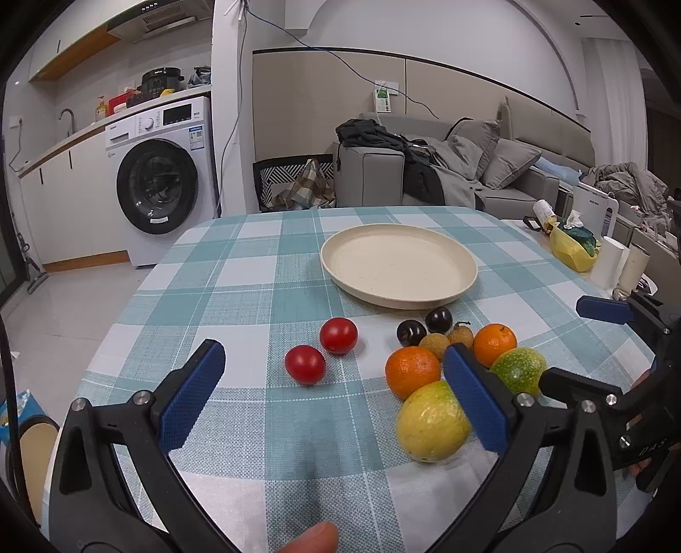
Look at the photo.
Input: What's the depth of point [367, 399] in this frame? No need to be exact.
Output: The depth is 17 centimeters.
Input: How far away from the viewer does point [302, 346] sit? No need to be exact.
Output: Roughly 19 centimeters.
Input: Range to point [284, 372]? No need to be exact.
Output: Point [284, 372] sits about 20 centimeters away.
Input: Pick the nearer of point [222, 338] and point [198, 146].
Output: Point [222, 338] is the nearer one.
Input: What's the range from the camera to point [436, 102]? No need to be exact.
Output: Its depth is about 151 centimeters.
